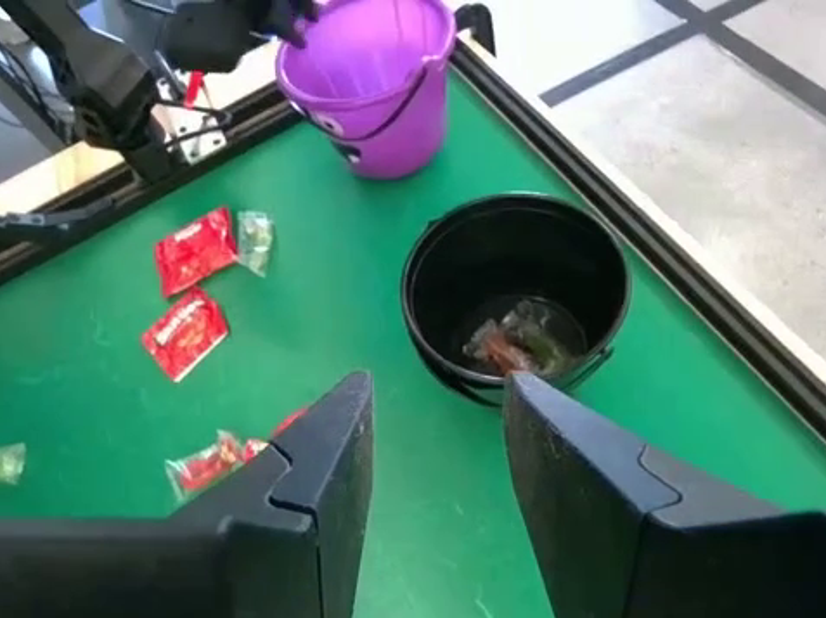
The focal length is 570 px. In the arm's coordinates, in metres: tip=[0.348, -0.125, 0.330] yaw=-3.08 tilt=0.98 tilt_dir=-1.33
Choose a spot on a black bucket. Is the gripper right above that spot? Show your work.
Black bucket: pixel (515, 250)
Spot straight below the gripper: (539, 603)
Error right in the image ≈ 0.016 m (measured parallel to the ground, though from here the point appears left of the landing spot)
Error up in the image ≈ 0.239 m
Image right, in the arm's axes = (cos(yaw), sin(yaw)) = (cos(-3.08), sin(-3.08)) = (-0.998, -0.062)
Image up, in the arm's axes = (-sin(yaw), cos(yaw)) = (0.062, -0.998)
Move = error right × image right + error up × image up = 0.016 × (-0.998, -0.062) + 0.239 × (0.062, -0.998) = (-0.001, -0.240) m
Target = tip + move = (0.348, -0.125) + (-0.001, -0.240) = (0.347, -0.365) m
Length of the move = √((-0.001)² + (-0.240)²) = 0.240 m
Lined up (within 0.02 m)? 0.240 ≥ 0.02, so no
